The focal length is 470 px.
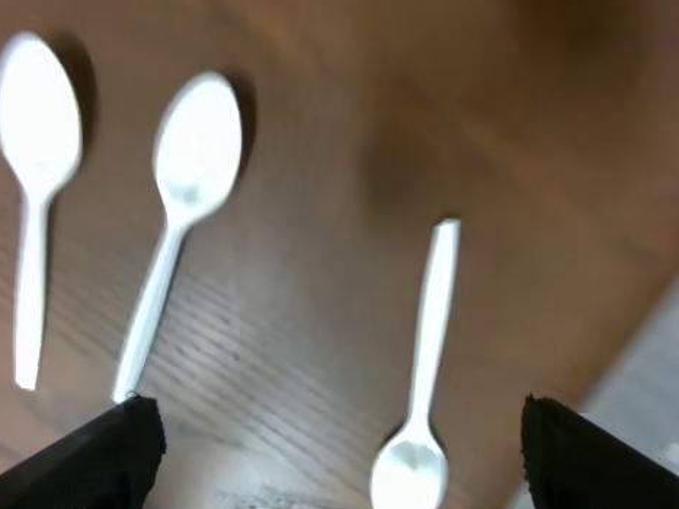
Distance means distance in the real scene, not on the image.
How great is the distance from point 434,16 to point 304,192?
98 mm

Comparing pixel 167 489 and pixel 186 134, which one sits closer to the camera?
pixel 186 134

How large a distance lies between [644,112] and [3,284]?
12.53 inches

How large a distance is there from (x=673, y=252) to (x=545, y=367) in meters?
0.08

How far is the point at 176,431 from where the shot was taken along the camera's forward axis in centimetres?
24.4

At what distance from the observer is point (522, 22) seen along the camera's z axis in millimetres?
211

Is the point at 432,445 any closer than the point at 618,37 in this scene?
No

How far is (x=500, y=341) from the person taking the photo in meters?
0.23

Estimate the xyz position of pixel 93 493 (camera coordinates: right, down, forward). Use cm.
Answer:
(-3.8, 3.7, 7.3)

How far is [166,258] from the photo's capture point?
0.23 metres

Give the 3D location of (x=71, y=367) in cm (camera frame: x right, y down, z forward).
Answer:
(-13.7, 5.8, 23.9)

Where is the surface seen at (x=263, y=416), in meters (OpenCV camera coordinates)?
(-0.039, 0.083, 0.242)

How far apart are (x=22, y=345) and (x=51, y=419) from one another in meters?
0.04

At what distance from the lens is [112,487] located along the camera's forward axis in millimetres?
79

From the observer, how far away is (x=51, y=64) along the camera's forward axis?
0.21 metres

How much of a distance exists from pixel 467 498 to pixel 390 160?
0.589 ft

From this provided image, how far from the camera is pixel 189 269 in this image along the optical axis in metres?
0.23

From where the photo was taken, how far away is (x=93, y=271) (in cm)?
23.0

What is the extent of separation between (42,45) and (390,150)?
0.529 ft

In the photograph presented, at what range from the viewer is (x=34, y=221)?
0.739 feet

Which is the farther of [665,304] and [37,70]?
[665,304]
